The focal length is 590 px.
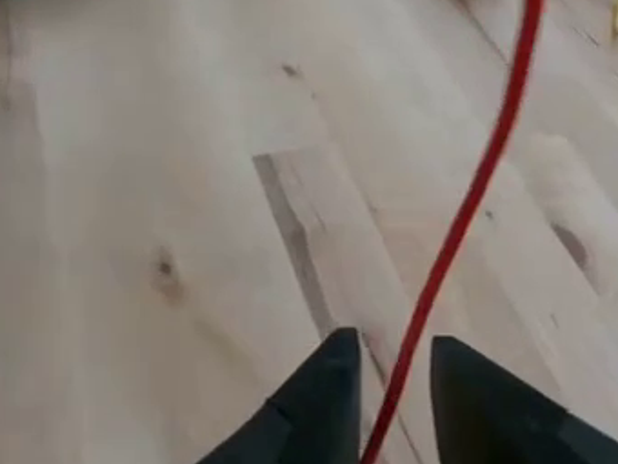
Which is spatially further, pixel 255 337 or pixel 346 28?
pixel 346 28

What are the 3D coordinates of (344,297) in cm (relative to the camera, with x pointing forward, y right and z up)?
(24.4, 1.5, -2.7)

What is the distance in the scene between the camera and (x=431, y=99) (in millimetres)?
330

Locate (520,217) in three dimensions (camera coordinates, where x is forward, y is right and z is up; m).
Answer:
(0.284, 0.104, 0.007)

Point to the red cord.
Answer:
(458, 237)

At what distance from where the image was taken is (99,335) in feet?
0.723

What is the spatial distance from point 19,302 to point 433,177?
7.54 inches

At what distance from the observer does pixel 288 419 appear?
0.232ft

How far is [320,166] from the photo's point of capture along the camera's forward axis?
287 mm

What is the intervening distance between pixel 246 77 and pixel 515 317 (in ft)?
0.607

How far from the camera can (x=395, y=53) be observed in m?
0.352

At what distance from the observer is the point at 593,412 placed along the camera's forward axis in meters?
0.225

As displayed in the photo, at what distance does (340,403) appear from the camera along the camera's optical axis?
7.6cm

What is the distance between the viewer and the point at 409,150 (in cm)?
30.3

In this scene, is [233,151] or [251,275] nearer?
[251,275]

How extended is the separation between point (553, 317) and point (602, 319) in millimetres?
24

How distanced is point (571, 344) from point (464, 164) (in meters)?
0.106
